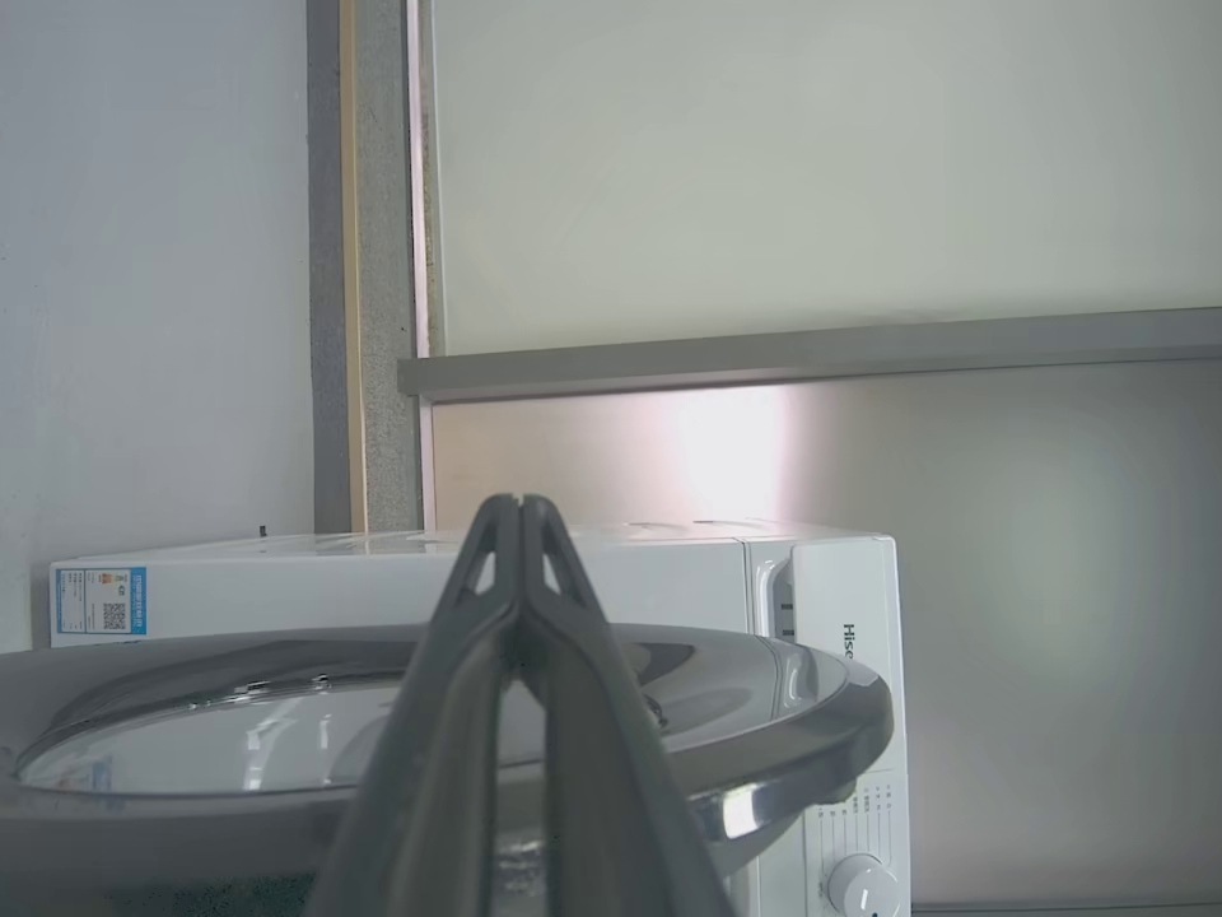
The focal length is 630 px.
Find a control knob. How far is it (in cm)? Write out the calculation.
Location: (862, 881)
Edge pixels: (822, 884), (899, 884)
Apparent size = 899 - 822 = 77 px
Actual size ~ 5.7 cm
Distance = focal length * actual size / apparent size = 630 * 5.7 / 77 = 46.6 cm
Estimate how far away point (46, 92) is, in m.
0.716
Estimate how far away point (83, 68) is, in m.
0.775
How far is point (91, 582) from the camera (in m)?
0.620
